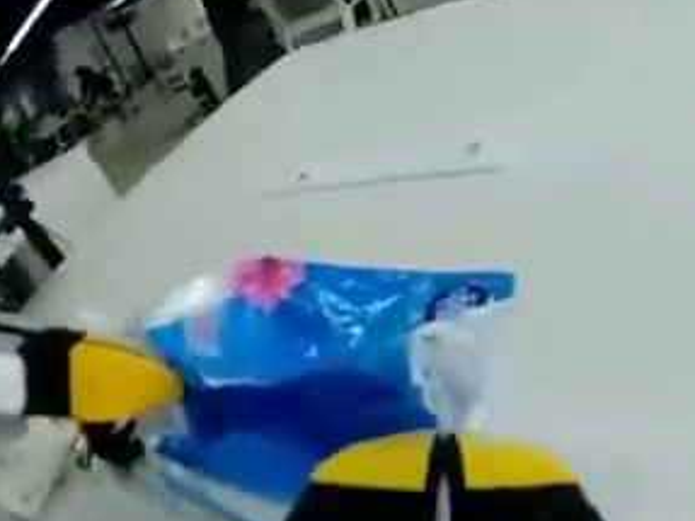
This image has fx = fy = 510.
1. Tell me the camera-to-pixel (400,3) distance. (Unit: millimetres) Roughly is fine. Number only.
3569
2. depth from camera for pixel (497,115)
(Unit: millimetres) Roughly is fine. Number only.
456
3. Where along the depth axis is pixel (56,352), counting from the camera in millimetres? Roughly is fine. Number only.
163
